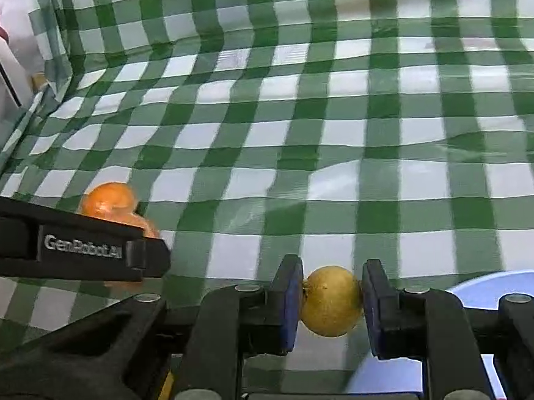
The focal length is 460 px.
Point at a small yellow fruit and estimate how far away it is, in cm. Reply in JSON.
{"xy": [332, 293], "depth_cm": 12.9}
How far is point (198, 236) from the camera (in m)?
0.29
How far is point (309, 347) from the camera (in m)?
0.23
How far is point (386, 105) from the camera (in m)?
0.36
